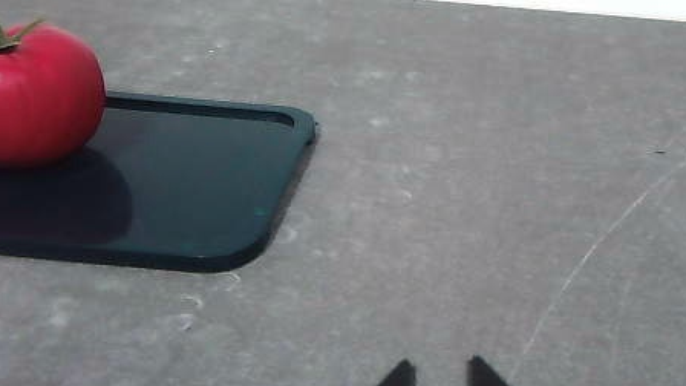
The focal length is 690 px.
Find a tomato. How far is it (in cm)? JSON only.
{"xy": [17, 92], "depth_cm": 33.1}
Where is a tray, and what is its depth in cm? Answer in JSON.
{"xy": [164, 187], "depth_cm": 36.6}
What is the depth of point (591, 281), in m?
0.334
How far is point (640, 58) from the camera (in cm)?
59.5
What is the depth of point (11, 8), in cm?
57.7
